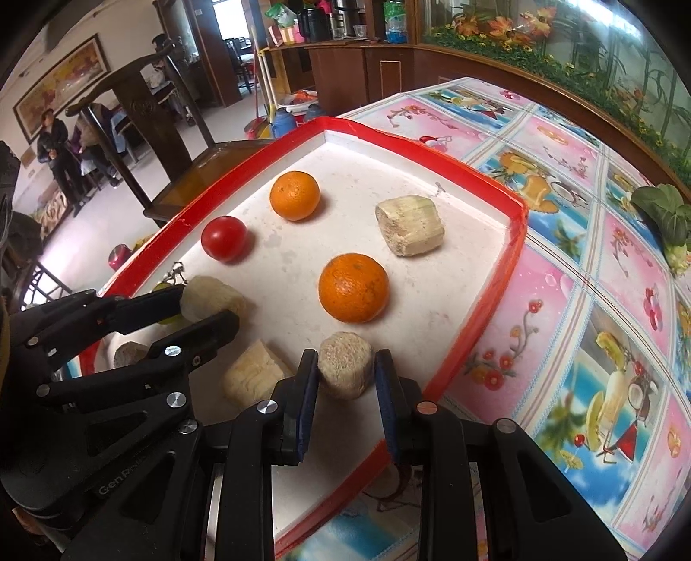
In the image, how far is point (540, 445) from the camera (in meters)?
0.094

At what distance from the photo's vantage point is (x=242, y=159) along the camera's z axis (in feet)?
2.464

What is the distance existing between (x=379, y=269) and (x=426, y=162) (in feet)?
0.372

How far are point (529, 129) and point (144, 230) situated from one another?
2032 millimetres

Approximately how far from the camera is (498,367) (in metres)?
0.123

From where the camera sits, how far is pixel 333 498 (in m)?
0.080

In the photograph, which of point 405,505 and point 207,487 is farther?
point 405,505

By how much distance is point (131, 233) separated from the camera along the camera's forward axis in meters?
1.453

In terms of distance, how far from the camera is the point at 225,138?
1.946 m

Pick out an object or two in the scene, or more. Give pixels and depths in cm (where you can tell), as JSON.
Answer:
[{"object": "pink pictured cloth", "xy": [583, 259]}, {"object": "red-rimmed white tray", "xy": [514, 242], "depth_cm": 13.2}]

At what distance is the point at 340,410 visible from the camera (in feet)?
0.392

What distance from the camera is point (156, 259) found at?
0.545 ft

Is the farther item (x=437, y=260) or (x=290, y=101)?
(x=290, y=101)

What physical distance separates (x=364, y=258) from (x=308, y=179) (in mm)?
73

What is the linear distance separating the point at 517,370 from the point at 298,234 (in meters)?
0.162

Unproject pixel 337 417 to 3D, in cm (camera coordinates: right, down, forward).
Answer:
(-0.3, 6.2, 11.8)

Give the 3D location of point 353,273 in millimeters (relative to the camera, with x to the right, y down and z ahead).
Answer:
(5, -7, 123)

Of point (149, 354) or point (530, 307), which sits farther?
point (530, 307)
